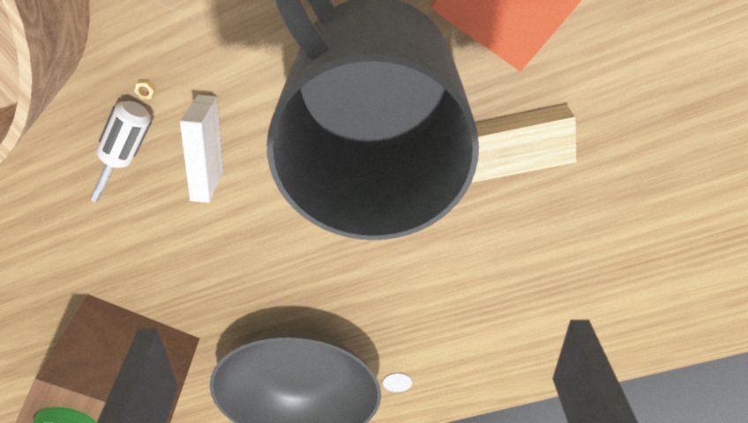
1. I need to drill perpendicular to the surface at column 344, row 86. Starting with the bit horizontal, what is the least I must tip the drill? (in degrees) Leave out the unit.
90
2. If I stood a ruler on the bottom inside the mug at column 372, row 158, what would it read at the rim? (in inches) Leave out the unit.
3
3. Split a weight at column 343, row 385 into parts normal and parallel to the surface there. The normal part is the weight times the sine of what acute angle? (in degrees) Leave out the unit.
60
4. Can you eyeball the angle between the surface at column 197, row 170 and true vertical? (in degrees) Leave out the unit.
90
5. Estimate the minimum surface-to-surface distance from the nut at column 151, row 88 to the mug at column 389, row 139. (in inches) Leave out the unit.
3
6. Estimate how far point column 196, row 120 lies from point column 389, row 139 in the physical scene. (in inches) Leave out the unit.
4
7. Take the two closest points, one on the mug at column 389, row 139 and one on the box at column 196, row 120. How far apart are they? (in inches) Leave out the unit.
2
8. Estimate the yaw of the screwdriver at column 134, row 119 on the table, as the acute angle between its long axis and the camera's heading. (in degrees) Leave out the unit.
33
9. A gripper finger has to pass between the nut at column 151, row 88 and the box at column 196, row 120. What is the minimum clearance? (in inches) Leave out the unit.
1
